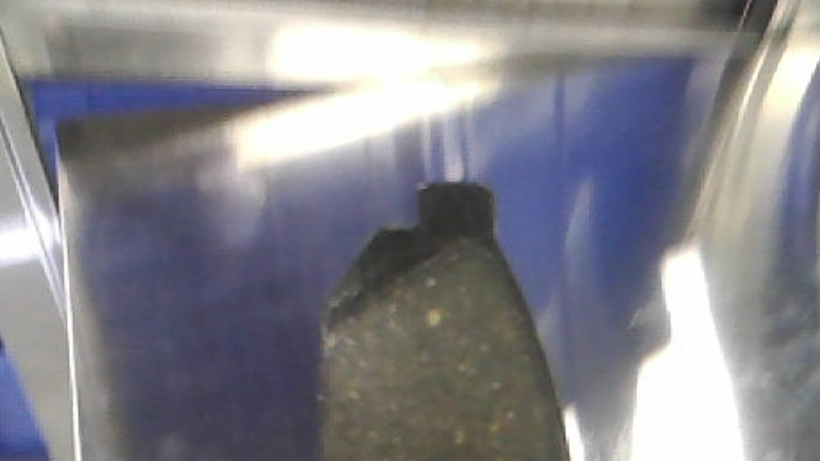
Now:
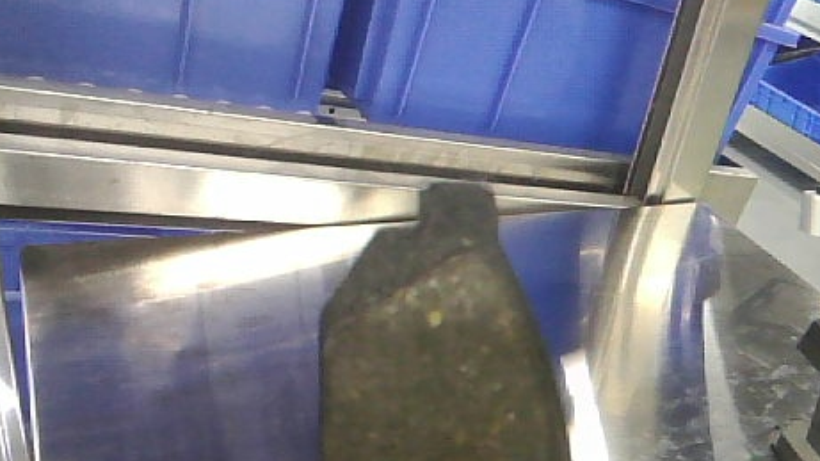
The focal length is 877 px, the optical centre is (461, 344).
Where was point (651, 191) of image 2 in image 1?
[777, 19]
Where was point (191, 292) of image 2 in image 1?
[240, 174]
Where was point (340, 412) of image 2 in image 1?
moved
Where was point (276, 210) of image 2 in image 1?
[332, 65]
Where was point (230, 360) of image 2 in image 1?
[277, 263]
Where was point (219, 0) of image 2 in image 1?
out of view
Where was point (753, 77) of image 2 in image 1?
out of view
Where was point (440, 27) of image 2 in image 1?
out of view
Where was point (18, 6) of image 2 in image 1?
out of view
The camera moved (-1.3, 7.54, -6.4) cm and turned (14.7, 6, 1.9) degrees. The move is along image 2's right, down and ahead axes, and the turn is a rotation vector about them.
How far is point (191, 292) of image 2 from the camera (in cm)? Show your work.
In image 1: (240, 174)
Lens distortion: small
Without the rotation = (240, 174) rotated by (-14.7, -6, -1.9) degrees = (141, 409)
Disparity in y = 409 - 292 = 117 px
Pixels from centre = 409 - 344 = 65 px
Depth = (focal length * move down - pixels from centre * move ahead) / disparity = (877 * 7.54 - 65 * (-6.4)) / 117 = (6612.58 - (-416)) / 117 = 7028.58 / 117 = 60.1 cm
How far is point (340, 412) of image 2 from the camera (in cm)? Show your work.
In image 1: it moved, so can't triangulate
Depth ≈ 10.8 cm
